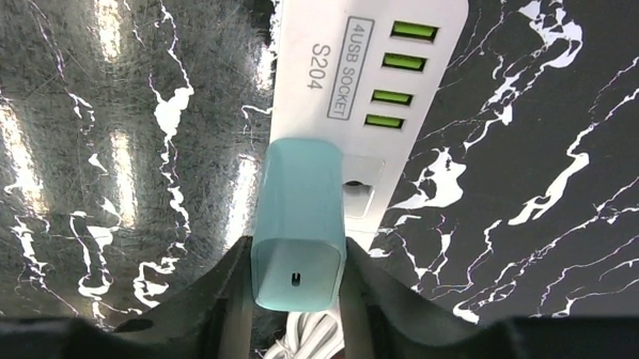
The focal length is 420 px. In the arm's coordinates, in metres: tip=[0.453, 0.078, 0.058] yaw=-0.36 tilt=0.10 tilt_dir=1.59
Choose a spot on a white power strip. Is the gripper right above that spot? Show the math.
White power strip: pixel (376, 4)
Where the gripper would land: (296, 240)
Offset right in the picture ≈ 0.021 m
Offset up in the picture ≈ 0.076 m
Picture right, in the arm's axes = (cos(yaw), sin(yaw)) = (cos(-0.36), sin(-0.36)) = (0.936, -0.352)
Picture up, in the arm's axes = (-sin(yaw), cos(yaw)) = (0.352, 0.936)
Move = offset right × picture right + offset up × picture up = 0.021 × (0.936, -0.352) + 0.076 × (0.352, 0.936) = (0.046, 0.064) m
New position = tip + move = (0.453, 0.078) + (0.046, 0.064) = (0.499, 0.142) m
Distance to move = √(0.046² + 0.064²) = 0.079 m
Lined up (within 0.02 m)? 0.079 ≥ 0.02, so no
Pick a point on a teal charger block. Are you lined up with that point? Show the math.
Teal charger block: pixel (298, 243)
Where the gripper would land: (296, 240)
Offset right in the picture ≈ 0.001 m
Offset up in the picture ≈ 0.023 m
Picture right, in the arm's axes = (cos(yaw), sin(yaw)) = (cos(-0.36), sin(-0.36)) = (0.936, -0.352)
Picture up, in the arm's axes = (-sin(yaw), cos(yaw)) = (0.352, 0.936)
Move = offset right × picture right + offset up × picture up = 0.001 × (0.936, -0.352) + 0.023 × (0.352, 0.936) = (0.009, 0.021) m
New position = tip + move = (0.453, 0.078) + (0.009, 0.021) = (0.462, 0.099) m
Distance to move = √(0.009² + 0.021²) = 0.023 m
Lined up (within 0.02 m)? 0.023 ≥ 0.02, so no
